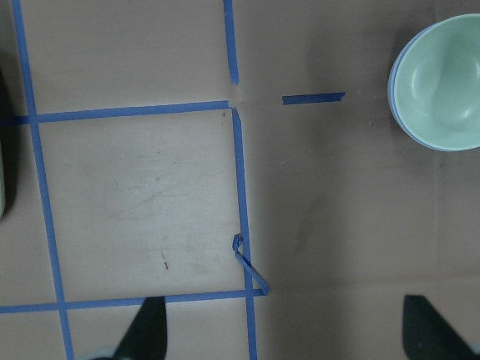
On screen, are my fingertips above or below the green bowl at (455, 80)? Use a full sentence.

The fingertips appear below the green bowl at (455, 80) in the photo.

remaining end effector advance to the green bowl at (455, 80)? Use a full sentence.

Projected onto the approach axis, the distance from the fingertips to the green bowl at (455, 80) comes to 29.2 cm.

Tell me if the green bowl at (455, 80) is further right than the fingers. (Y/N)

Y

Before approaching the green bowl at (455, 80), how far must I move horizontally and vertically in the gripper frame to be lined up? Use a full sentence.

To center the green bowl at (455, 80) on the tool axis, the gripper moves 21.3 cm to the right and 11.9 cm up.

